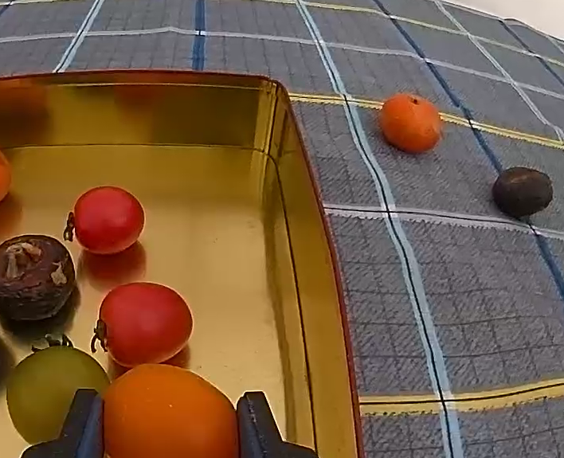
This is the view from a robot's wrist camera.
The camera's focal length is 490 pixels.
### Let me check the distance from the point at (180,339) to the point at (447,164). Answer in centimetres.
21.7 cm

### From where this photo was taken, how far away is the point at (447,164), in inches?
12.1 in

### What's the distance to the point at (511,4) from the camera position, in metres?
0.894 m

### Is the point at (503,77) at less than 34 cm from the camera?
no

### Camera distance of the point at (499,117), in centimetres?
37.6 cm

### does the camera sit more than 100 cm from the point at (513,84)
no

